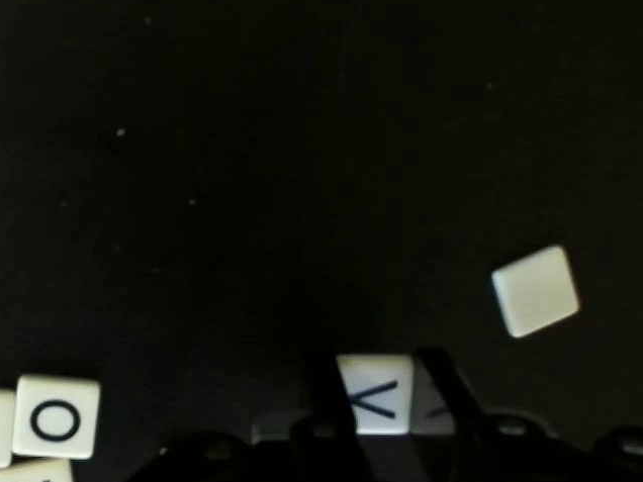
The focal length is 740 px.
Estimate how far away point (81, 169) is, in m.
0.168
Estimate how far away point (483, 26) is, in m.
0.176
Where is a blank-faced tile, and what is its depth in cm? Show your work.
Pixel: (537, 292)
Opposite edges: (499, 307), (574, 276)
Apparent span = √((574 − 499)² + (307 − 276)²) = 81 px
Real span ≈ 2.2 cm
Distance = focal length × real span ÷ apparent span = 740 × 2.2 ÷ 81 = 20.1 cm
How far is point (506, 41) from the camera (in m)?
0.178
